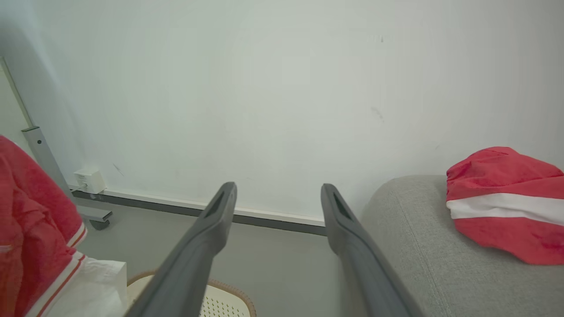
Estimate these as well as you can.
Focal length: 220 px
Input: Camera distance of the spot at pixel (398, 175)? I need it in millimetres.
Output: Around 598 millimetres.
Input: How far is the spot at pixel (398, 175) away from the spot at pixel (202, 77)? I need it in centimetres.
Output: Roughly 61.2 centimetres.
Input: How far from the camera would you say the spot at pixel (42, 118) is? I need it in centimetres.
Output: Roughly 78.2 centimetres.
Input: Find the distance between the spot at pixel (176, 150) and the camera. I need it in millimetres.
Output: That's 721 millimetres.
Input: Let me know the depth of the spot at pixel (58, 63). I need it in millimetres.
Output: Approximately 658 millimetres.
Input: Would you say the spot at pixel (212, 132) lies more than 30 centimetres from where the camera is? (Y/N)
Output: Y
